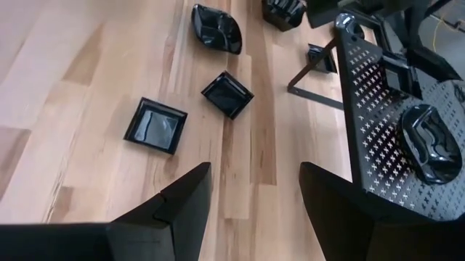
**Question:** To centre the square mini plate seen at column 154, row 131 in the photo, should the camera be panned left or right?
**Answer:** left

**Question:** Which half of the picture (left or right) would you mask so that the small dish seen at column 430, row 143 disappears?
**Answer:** right

